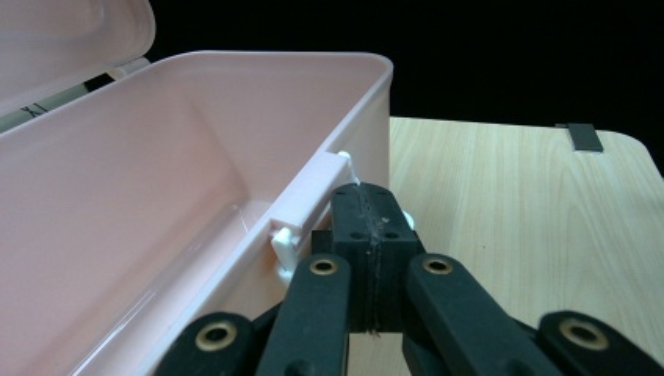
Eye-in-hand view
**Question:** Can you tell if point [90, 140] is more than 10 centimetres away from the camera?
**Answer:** yes

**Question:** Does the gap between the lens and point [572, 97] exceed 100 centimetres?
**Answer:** no

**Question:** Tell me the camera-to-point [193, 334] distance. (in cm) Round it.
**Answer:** Roughly 6 centimetres.

